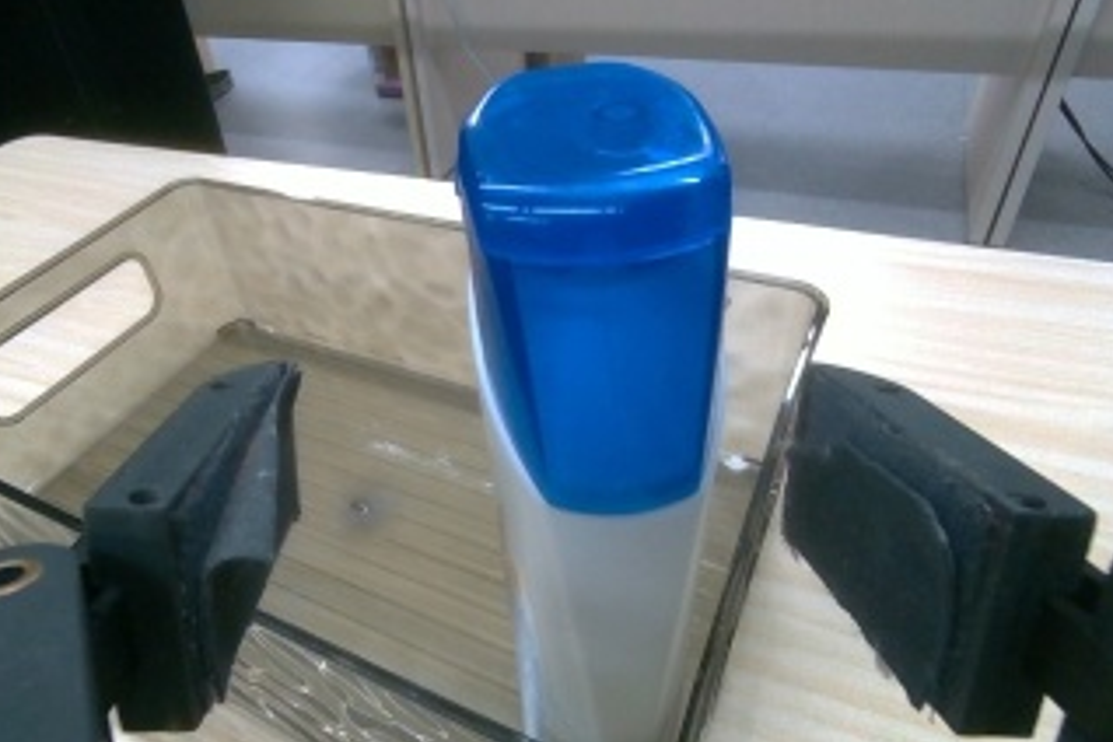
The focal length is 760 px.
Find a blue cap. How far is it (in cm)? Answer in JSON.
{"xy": [593, 169], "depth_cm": 8.5}
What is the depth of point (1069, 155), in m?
1.729
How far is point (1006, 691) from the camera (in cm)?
7.1
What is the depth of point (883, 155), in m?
1.818
